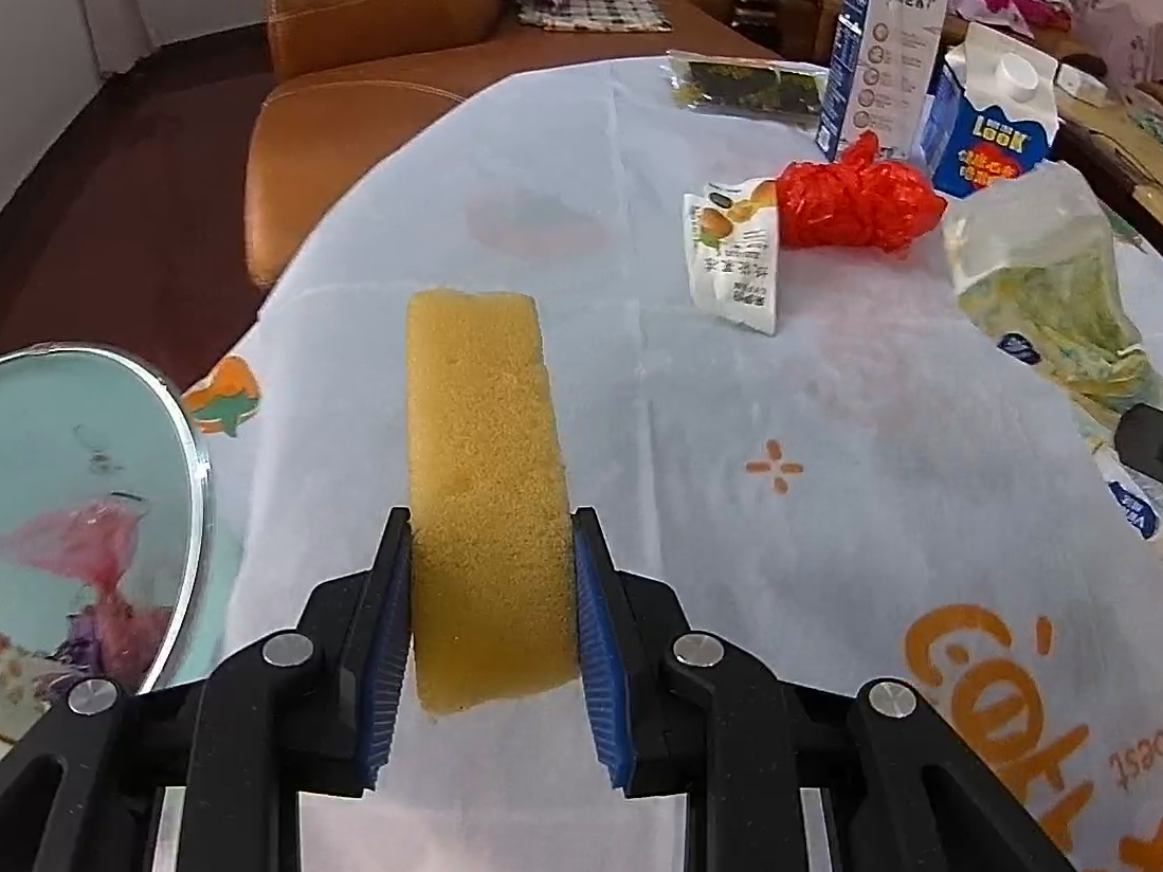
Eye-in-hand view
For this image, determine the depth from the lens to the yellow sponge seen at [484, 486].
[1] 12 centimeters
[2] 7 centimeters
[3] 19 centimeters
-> [1]
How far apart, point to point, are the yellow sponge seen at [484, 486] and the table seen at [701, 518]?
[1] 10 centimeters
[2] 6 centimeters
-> [1]
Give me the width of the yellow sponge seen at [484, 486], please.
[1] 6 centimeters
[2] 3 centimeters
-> [2]
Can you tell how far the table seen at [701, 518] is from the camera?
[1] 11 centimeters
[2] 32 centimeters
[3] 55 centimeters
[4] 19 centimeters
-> [4]
